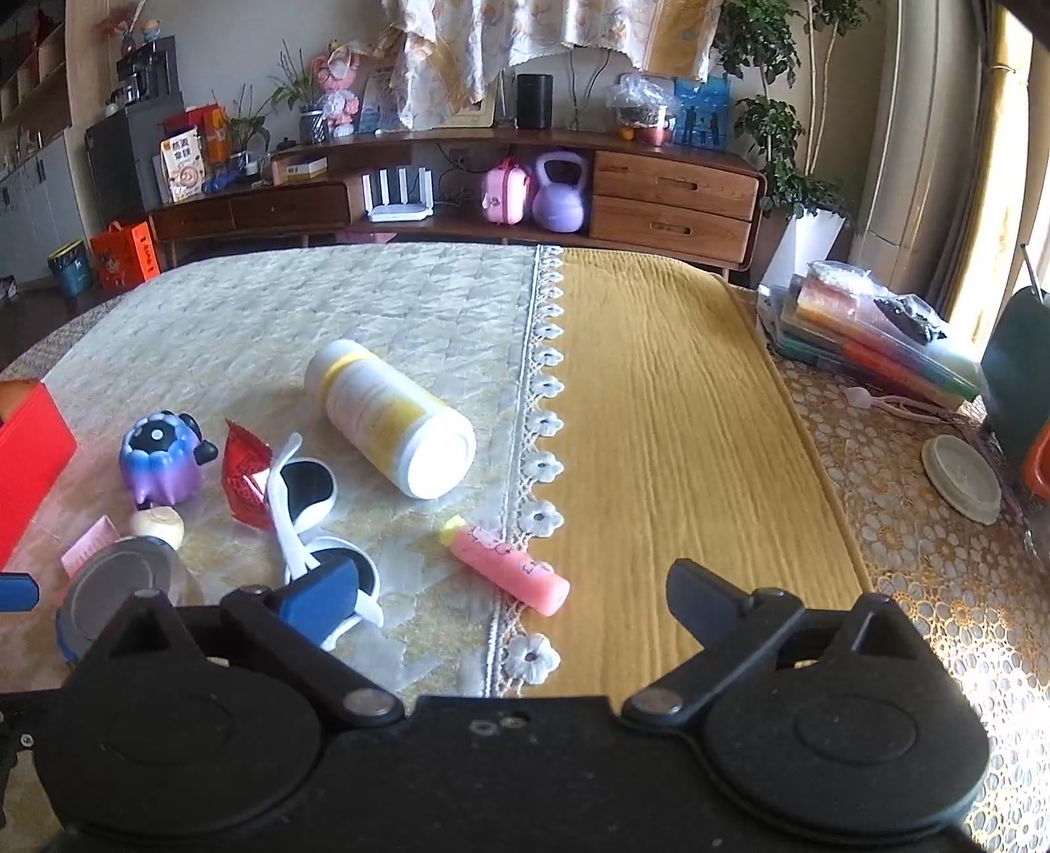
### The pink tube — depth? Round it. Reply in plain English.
The depth of the pink tube is 7in.

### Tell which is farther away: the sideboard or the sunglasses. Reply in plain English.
Of the pair the sideboard and the sunglasses, the one farther out is the sideboard.

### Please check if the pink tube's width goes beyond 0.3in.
yes

